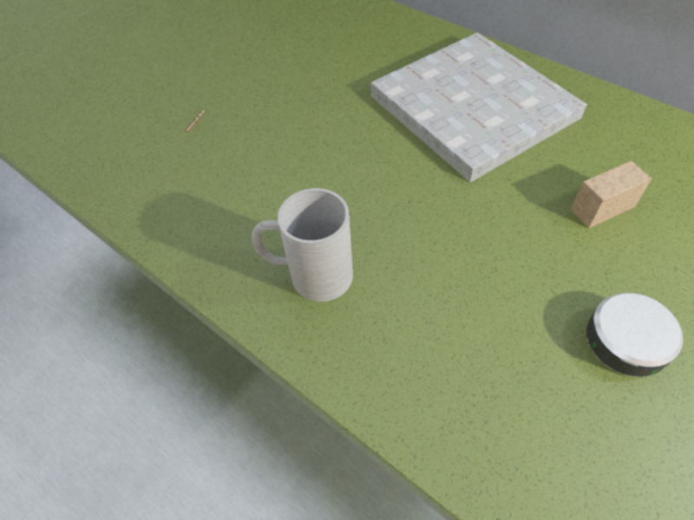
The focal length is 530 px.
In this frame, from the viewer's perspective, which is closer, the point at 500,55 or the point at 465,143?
the point at 465,143

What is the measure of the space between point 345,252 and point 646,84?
0.675 m

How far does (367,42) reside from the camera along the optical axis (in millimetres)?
913

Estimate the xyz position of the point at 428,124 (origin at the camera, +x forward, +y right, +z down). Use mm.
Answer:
(748, 115, -190)

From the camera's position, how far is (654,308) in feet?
1.824

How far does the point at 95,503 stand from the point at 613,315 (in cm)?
108.7

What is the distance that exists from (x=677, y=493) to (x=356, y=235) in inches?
16.61

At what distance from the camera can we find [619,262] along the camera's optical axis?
2.075ft

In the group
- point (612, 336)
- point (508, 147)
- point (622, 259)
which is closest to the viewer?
point (612, 336)

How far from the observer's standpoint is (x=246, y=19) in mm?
972

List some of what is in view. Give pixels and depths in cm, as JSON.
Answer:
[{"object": "mug", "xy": [316, 259], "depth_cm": 55.1}, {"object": "box", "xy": [610, 193], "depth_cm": 62.5}, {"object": "can", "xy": [634, 334], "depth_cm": 54.0}]

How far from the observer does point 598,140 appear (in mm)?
751

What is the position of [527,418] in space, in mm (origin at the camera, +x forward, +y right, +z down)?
(531, 180, 157)

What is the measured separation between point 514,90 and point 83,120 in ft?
2.151

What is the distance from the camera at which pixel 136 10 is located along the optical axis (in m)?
1.006

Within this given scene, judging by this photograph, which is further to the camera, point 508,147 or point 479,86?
point 479,86

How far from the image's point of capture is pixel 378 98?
2.665 feet

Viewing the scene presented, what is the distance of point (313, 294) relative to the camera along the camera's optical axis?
1.994 feet
